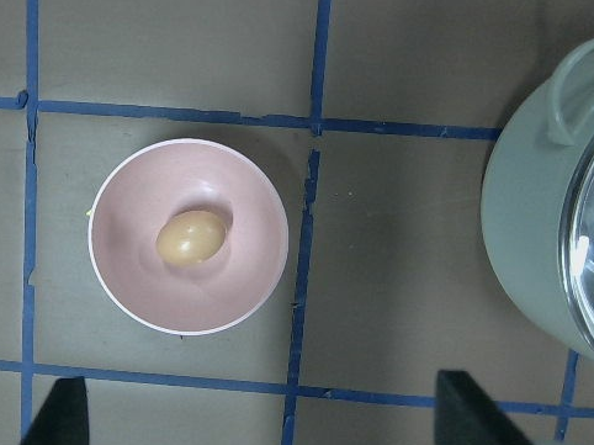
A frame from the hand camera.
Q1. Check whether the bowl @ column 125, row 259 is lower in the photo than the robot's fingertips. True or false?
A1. false

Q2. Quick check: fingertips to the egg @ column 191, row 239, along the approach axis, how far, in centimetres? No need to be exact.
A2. 29cm

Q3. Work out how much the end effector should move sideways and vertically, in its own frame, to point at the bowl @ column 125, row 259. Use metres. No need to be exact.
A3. left: 0.08m and down: 0.04m

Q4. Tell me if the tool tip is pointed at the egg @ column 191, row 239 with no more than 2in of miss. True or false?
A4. true

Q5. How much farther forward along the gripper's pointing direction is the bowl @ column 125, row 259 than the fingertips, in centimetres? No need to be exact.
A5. 30cm

